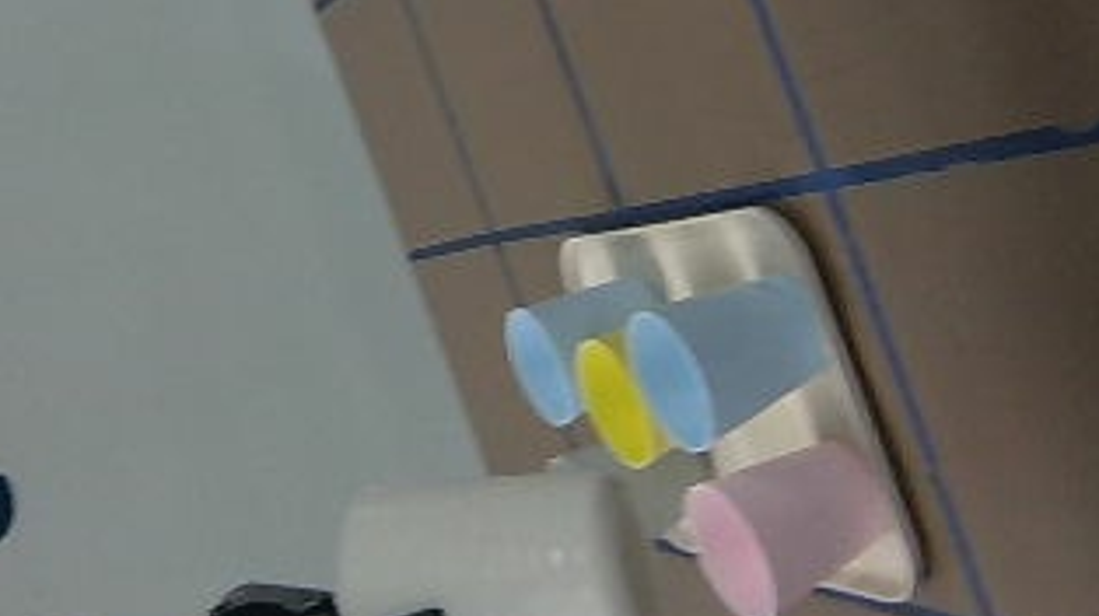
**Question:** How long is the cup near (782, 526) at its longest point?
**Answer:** 4.0 inches.

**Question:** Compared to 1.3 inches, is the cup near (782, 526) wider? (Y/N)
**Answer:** Y.

